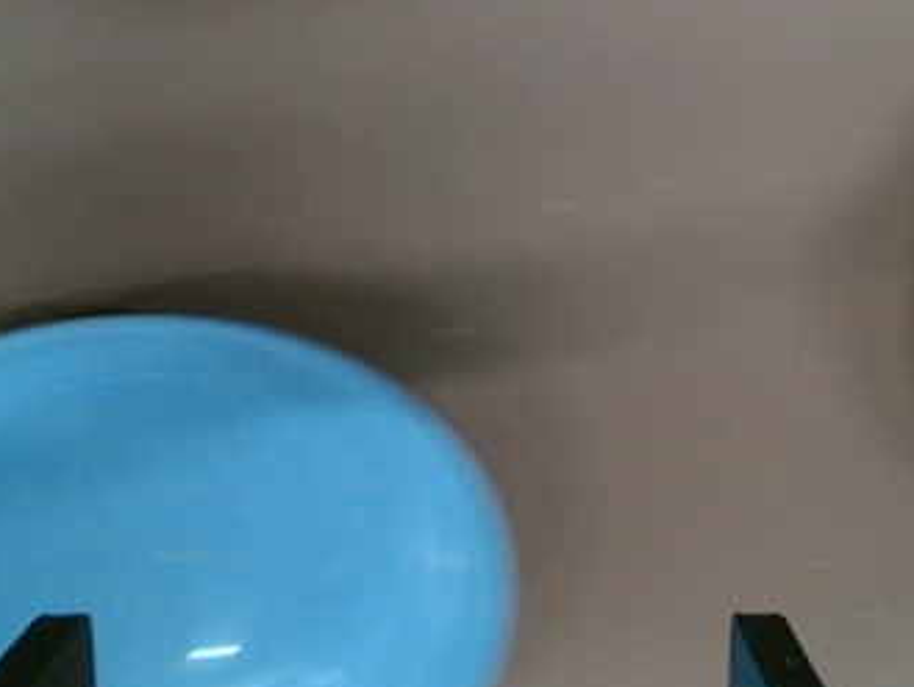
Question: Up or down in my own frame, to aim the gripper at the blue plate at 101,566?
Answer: down

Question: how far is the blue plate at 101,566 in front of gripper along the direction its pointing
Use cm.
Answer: 12.9 cm

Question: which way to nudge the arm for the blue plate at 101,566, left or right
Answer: left

